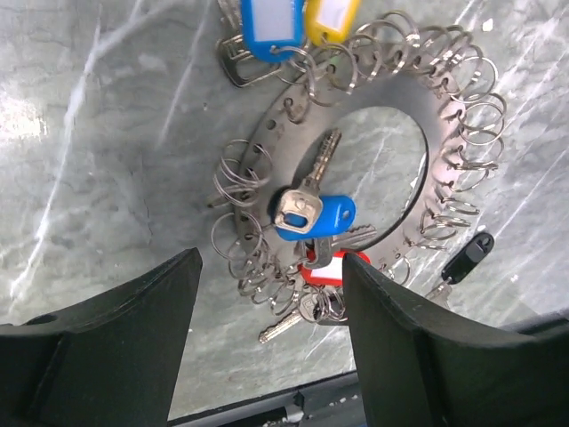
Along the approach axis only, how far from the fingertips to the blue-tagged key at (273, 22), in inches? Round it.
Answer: Around 2 in
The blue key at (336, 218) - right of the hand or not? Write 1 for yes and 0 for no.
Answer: 1
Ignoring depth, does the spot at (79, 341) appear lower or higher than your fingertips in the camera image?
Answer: Lower
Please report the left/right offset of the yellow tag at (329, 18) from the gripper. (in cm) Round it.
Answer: 2 cm right
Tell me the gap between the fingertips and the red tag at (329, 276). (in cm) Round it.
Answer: Around 7 cm
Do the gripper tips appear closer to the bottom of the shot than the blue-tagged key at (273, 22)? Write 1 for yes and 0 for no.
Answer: 1
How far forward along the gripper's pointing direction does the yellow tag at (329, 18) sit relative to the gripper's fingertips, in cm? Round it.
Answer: Around 6 cm
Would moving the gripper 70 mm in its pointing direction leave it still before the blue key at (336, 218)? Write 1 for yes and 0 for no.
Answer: 0
